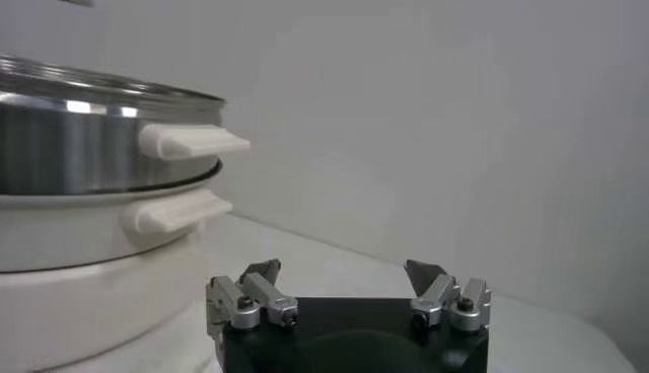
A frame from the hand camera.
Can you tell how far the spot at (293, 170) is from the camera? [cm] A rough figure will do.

The depth is 59 cm.

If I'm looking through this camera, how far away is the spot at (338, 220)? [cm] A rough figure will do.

58 cm or so.

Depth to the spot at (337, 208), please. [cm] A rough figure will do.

About 58 cm.

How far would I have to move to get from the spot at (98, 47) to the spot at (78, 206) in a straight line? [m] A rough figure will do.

About 0.61 m, straight-line.

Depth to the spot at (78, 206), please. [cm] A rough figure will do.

It's 23 cm away.

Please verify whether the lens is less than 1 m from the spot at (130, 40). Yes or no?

Yes

